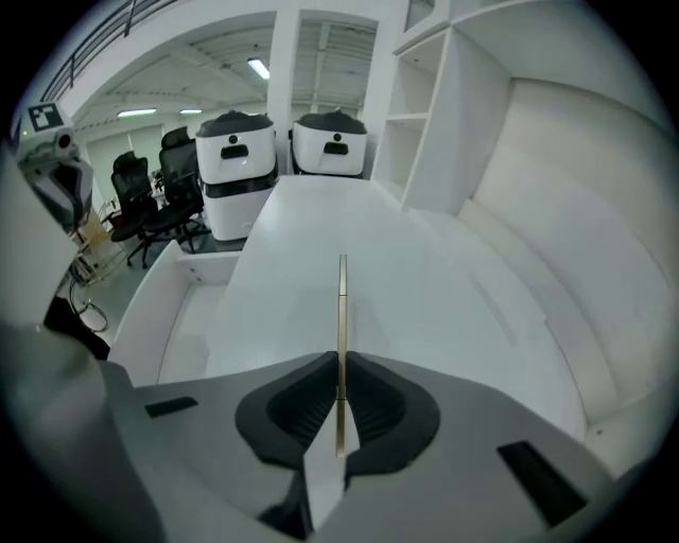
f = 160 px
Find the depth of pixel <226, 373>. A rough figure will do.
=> Roughly 12 cm.
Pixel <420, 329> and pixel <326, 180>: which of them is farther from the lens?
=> Pixel <326, 180>.
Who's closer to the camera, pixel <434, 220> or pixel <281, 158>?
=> Pixel <434, 220>.
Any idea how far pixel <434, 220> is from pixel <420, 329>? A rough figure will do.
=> Roughly 35 cm.
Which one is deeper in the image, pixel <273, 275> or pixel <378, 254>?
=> Pixel <378, 254>.
